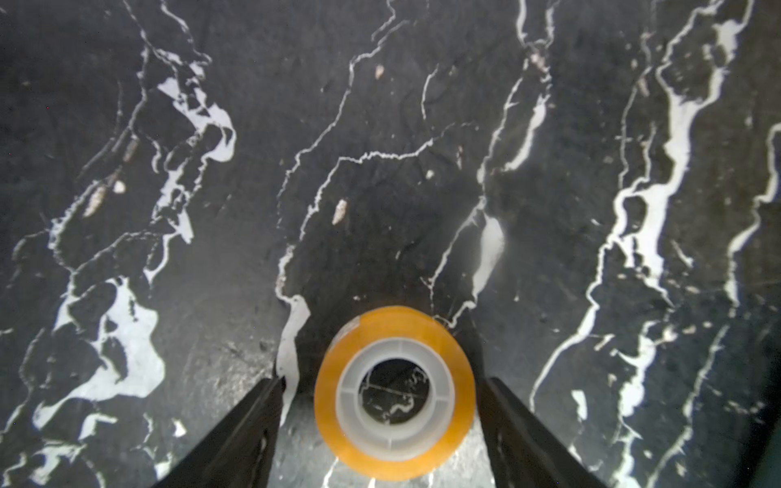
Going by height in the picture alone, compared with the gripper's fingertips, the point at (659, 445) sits lower.
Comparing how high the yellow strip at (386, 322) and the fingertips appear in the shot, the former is higher.
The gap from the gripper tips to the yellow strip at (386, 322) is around 2.5 cm.
